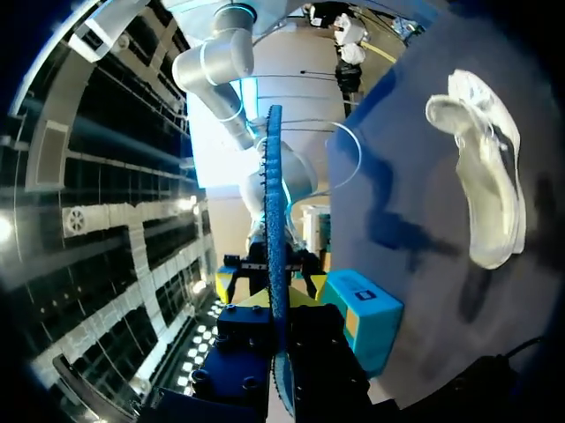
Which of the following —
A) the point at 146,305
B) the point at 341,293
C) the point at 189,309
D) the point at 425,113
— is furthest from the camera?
the point at 189,309

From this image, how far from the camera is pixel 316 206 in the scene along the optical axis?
2.032m

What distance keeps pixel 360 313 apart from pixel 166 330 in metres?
5.655

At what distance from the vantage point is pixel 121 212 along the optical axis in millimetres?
3011

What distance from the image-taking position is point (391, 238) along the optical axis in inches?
18.26

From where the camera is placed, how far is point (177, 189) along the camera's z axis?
5012 mm

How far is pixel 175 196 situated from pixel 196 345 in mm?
4552

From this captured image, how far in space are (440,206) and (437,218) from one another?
0.027 m

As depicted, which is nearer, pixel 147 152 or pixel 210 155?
pixel 210 155

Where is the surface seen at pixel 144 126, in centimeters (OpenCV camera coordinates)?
(-350.5, -230.6, 342.8)

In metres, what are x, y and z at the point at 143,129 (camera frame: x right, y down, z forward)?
(-3.504, -2.200, 3.426)

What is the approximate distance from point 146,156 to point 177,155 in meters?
1.272

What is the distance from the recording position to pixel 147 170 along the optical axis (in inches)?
148.74

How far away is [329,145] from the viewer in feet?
3.166

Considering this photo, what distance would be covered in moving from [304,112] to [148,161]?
4082 millimetres

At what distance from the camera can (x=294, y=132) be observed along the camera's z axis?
207.5cm

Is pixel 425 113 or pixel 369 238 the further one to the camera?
pixel 369 238

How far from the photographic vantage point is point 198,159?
1618 mm

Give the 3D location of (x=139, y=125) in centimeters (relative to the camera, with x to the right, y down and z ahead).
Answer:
(-354.2, -227.9, 327.8)

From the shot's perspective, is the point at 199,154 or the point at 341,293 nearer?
the point at 341,293

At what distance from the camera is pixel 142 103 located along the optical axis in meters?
3.152

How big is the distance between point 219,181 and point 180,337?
208.65 inches

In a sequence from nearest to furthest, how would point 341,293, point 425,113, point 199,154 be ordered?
point 425,113
point 341,293
point 199,154
